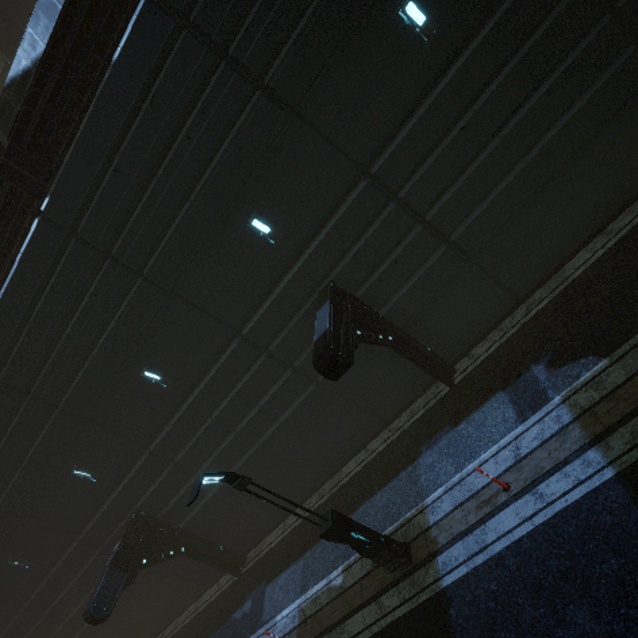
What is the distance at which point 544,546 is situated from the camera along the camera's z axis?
796cm

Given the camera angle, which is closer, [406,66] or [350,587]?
[406,66]

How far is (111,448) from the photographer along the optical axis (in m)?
15.9

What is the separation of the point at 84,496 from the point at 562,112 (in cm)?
2004

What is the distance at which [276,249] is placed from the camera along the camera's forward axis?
12.0 meters

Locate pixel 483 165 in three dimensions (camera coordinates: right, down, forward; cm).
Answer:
(411, -382, 1040)

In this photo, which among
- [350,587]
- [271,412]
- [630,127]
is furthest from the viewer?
[271,412]

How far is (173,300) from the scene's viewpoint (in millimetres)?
12881

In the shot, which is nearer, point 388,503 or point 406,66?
point 406,66

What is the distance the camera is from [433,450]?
12.1m

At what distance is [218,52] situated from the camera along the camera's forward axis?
31.9 ft

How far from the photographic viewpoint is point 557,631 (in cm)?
702

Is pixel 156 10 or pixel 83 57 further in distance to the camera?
pixel 83 57

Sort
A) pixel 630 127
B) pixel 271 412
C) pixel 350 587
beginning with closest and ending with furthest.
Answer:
pixel 630 127
pixel 350 587
pixel 271 412

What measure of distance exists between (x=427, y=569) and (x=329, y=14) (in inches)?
495

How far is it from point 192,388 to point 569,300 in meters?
11.7

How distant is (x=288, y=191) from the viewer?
440 inches

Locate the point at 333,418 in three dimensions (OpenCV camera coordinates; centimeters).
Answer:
(54, 339, 1488)

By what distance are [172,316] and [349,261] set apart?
554cm

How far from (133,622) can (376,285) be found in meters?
20.7

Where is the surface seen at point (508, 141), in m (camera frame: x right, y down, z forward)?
(4.63, -4.32, 10.10)

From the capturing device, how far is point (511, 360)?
11.4m

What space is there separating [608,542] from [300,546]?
10723 millimetres
